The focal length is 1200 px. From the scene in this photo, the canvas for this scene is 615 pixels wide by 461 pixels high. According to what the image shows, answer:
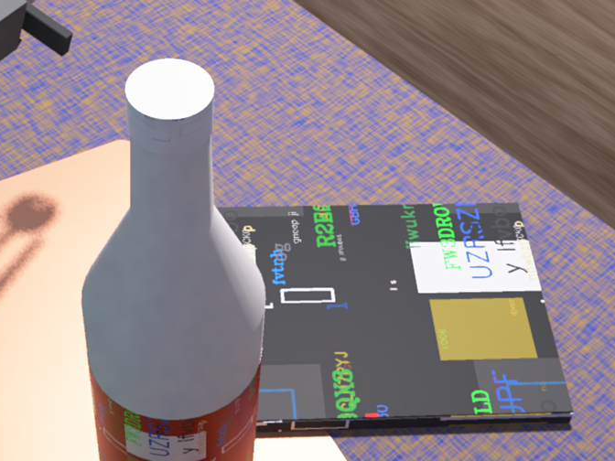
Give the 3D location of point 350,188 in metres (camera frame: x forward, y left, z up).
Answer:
(0.795, -0.029, 0.028)

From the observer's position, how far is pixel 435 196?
79.6 cm

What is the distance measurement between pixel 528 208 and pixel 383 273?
0.12 meters

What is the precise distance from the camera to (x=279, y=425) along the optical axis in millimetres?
665

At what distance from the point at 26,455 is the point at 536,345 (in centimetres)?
29.8

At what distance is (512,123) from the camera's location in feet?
3.47

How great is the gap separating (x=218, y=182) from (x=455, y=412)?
0.23 m

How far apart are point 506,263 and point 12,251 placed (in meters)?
0.31

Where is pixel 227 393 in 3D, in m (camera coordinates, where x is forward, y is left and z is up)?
(0.496, 0.033, -0.068)

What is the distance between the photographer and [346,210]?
30.17 inches

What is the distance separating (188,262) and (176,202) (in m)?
0.03

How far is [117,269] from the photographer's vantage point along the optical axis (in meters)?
0.46

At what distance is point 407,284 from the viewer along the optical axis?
731 mm

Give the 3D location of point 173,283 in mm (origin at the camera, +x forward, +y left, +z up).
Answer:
(452, 51, -20)

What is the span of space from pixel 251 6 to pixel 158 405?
0.49 metres

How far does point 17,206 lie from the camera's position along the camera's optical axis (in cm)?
76.3

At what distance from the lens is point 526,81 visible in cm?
101.9

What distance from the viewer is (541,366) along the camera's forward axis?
69.8 cm
